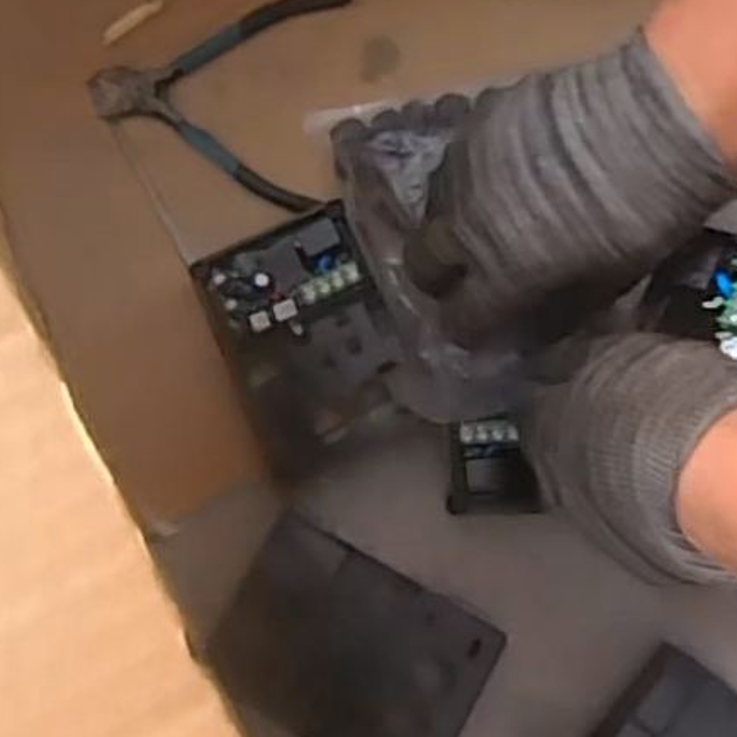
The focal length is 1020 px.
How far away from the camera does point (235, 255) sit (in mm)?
511

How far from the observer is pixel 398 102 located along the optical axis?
0.538 meters

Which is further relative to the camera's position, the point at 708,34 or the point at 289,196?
the point at 289,196

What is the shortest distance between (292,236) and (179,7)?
162mm

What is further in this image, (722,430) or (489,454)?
(489,454)

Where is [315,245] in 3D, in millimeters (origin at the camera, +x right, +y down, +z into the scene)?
(-26, -61, 505)

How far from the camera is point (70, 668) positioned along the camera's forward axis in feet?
0.579

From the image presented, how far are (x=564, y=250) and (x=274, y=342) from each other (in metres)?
0.184

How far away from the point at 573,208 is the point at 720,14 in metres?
0.083

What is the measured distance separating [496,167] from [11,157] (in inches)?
11.78

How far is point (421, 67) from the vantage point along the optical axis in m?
0.560

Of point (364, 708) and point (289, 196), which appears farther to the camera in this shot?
point (289, 196)

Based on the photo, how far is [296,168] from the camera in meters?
0.545

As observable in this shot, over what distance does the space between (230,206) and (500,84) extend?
6.17 inches

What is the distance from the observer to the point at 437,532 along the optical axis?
503 mm

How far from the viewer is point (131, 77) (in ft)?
1.813

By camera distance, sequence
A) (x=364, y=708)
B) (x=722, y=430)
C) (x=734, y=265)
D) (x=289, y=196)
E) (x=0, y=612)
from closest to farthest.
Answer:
(x=0, y=612)
(x=722, y=430)
(x=734, y=265)
(x=364, y=708)
(x=289, y=196)

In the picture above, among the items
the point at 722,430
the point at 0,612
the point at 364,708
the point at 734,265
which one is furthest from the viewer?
the point at 364,708

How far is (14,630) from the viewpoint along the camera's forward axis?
176mm

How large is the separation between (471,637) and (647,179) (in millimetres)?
232

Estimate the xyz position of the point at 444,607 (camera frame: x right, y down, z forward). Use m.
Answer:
(0.036, 0.113, 0.491)

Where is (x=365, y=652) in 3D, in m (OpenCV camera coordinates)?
(-0.001, 0.132, 0.482)

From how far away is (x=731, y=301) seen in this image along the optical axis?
40.4 cm
